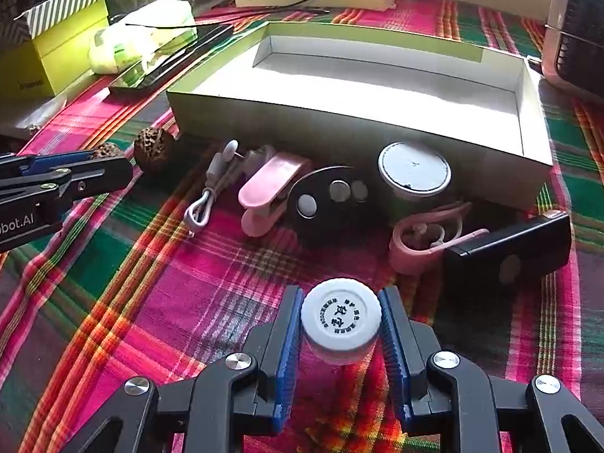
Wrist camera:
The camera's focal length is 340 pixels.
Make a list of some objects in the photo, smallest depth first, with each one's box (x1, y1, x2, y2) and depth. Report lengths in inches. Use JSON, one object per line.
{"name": "pink clip", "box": [389, 202, 489, 276], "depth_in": 5.9}
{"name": "pink clip", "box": [238, 153, 311, 237], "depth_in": 6.0}
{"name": "black oval device", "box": [287, 166, 373, 247], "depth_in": 6.2}
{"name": "green open box", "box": [168, 22, 553, 209], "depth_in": 9.9}

